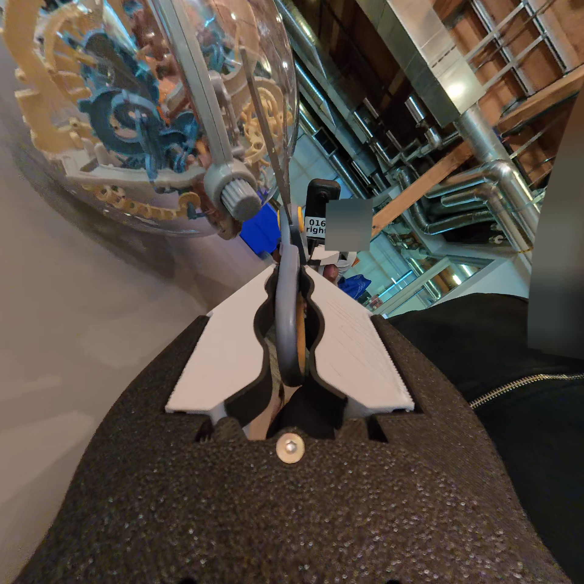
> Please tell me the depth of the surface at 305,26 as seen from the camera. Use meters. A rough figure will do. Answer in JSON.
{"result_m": 3.92}
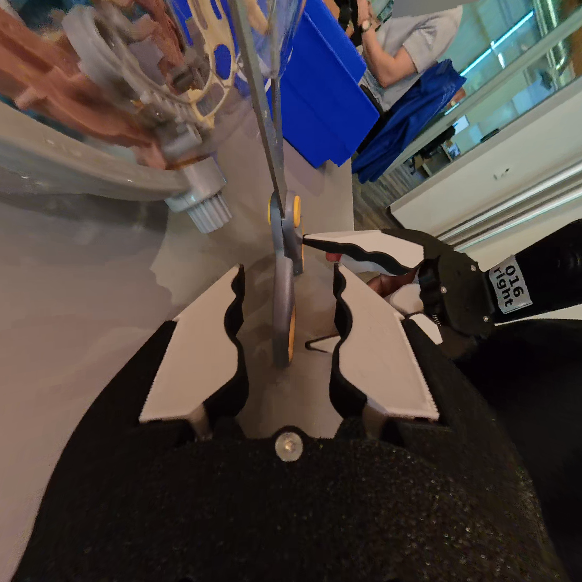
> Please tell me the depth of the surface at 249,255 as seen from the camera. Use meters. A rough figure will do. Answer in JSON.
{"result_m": 0.20}
